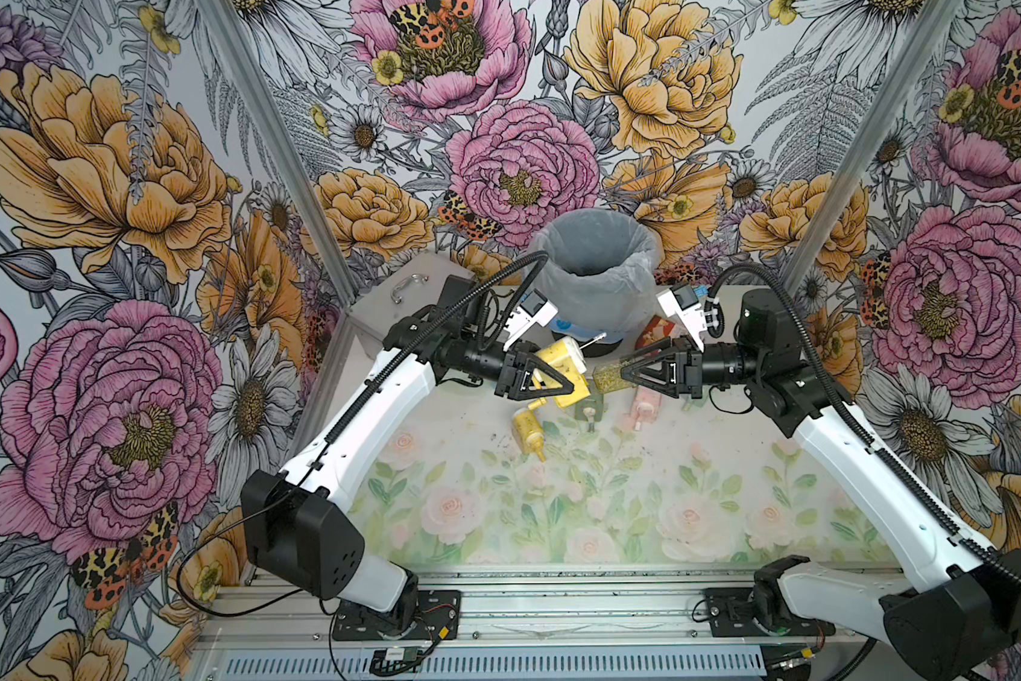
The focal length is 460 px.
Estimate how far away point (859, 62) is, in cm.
85.2
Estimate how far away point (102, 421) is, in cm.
58.1
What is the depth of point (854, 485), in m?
0.48
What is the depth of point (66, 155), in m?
0.54
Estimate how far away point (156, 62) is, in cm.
66.1
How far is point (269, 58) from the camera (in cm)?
84.0
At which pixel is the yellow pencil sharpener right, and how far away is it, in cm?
(529, 432), 88.3 cm
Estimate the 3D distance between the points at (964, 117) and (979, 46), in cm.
10.3
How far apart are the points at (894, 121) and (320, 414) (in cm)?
132.9
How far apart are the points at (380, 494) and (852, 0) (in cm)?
122.2
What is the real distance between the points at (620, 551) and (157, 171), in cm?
94.9
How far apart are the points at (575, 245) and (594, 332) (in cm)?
22.2
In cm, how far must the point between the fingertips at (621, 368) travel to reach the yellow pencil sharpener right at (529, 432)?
31.3
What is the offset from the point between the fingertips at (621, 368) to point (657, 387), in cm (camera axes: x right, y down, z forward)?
4.2, 2.2, -3.9
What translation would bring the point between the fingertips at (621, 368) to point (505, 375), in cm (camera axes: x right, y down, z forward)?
-15.9, 0.7, -3.6
